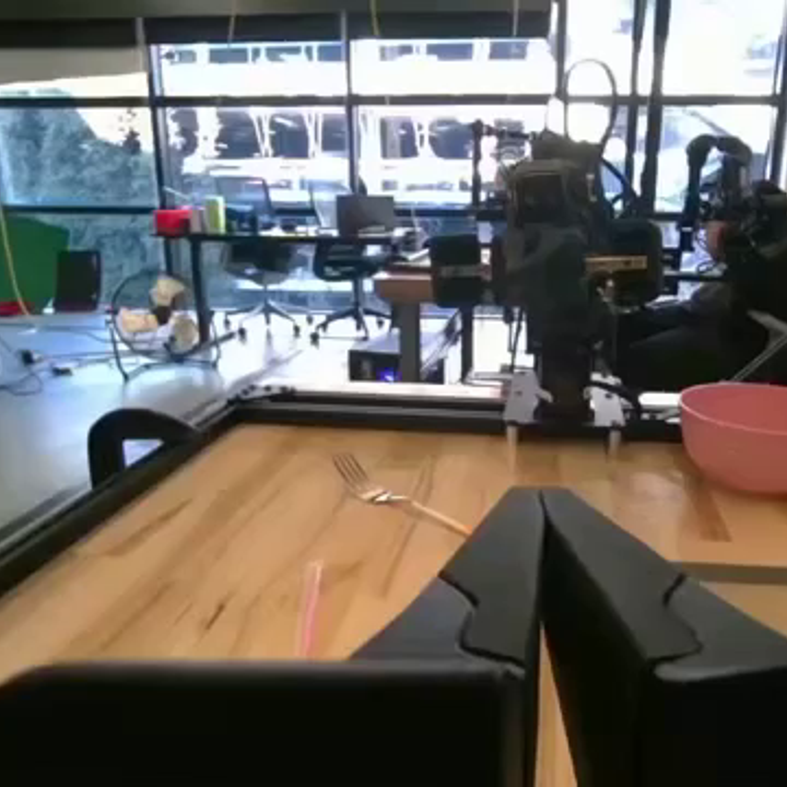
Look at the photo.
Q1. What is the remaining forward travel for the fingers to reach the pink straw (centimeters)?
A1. In the gripper's forward direction, the gap from the tips to the pink straw measures 33.6 cm.

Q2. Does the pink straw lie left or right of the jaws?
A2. Horizontally, the pink straw is offset from the gripper to the left.

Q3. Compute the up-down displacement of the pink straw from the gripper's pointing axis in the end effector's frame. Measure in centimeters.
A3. The up/down offset of the pink straw from the tool axis, in the tool frame, is 22.8 cm down.

